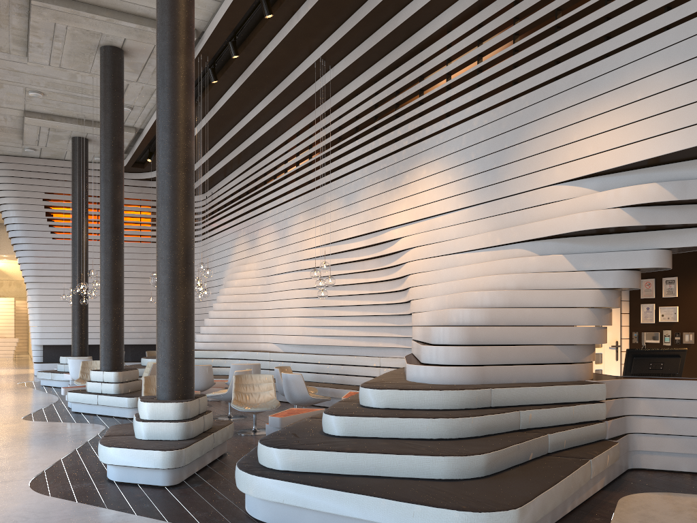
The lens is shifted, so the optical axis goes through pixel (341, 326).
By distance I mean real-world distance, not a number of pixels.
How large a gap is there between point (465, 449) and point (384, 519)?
91 centimetres

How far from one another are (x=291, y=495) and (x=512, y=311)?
116 inches

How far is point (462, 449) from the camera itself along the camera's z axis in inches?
171

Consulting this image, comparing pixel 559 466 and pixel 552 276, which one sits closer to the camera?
pixel 559 466

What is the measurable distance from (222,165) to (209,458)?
10367 millimetres

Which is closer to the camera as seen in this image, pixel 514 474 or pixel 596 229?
pixel 514 474

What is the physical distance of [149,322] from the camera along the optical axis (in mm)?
17886

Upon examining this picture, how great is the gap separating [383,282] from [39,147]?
10840 mm

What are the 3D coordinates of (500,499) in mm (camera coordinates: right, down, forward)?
(979, 1065, 3694)

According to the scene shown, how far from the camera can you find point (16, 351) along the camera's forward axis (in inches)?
1310

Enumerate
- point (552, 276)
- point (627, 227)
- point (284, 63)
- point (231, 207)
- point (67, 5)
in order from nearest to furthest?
point (627, 227)
point (552, 276)
point (67, 5)
point (284, 63)
point (231, 207)

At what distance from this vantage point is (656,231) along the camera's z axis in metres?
5.63

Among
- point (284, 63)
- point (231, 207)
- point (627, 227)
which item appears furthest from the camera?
point (231, 207)

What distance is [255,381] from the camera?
334 inches

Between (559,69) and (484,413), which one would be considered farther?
(559,69)

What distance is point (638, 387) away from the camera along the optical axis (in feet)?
19.6

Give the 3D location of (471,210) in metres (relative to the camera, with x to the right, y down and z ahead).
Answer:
(1.56, -1.39, 7.22)

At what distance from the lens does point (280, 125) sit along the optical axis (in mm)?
11880

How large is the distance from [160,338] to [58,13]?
235 inches

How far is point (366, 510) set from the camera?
380 centimetres

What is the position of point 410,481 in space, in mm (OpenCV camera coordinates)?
(475, 1061, 4120)

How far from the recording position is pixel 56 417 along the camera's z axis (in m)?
9.54

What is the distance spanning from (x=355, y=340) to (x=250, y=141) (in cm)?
537
